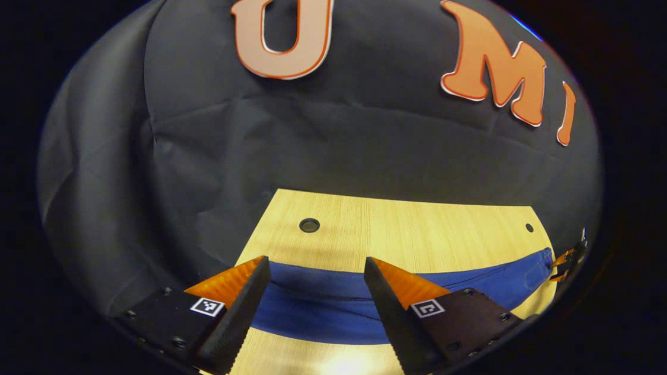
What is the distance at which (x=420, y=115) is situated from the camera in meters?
0.362

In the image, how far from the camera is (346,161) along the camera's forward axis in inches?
19.49

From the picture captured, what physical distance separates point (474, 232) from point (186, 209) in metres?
0.940

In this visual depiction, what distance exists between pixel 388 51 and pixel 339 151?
30.0 centimetres

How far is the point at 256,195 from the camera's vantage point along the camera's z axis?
0.586 metres

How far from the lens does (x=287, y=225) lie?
19.44 inches

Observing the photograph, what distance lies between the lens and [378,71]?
0.301 meters

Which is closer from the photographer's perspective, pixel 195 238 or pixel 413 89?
pixel 413 89

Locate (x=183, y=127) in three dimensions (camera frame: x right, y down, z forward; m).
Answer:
(-0.408, -0.187, 0.377)

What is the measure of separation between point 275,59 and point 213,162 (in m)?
0.375

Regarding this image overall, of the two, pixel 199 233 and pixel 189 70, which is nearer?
pixel 189 70

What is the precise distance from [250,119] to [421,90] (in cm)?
39.8

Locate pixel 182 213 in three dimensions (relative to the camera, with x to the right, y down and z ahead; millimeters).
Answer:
(-524, 108, 506)

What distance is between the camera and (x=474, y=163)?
0.393 metres

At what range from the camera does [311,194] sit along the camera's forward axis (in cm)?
59.6

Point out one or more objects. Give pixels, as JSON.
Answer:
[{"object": "table", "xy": [413, 230]}, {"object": "jeans", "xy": [318, 303]}]

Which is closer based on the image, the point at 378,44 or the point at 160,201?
the point at 378,44

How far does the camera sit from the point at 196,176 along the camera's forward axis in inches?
19.34
